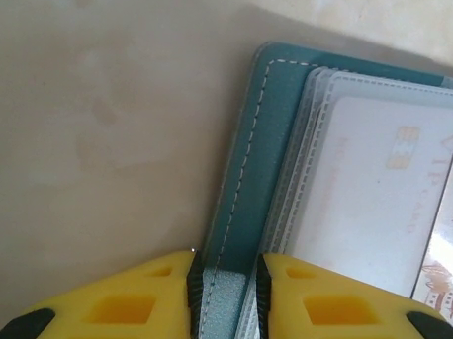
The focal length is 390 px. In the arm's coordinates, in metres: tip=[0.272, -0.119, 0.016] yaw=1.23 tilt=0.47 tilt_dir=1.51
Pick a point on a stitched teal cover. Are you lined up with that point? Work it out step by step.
Stitched teal cover: at (283, 65)
Where the gripper would land: (230, 270)
Offset right in the image: about 0.011 m
Offset up in the image: about 0.050 m
Image right, in the arm's axes = (cos(yaw), sin(yaw)) = (cos(1.23), sin(1.23)) = (0.334, 0.942)
Image up, in the arm's axes = (-sin(yaw), cos(yaw)) = (-0.942, 0.334)
Move = offset right * image right + offset up * image up = 0.011 * (0.334, 0.942) + 0.050 * (-0.942, 0.334) = (-0.043, 0.027) m
Target = tip + move = (0.272, -0.119) + (-0.043, 0.027) = (0.229, -0.092) m
Distance to move = sqrt((-0.043)^2 + 0.027^2) = 0.051 m
Lined up (within 0.02 m)? 0.051 >= 0.02, so no
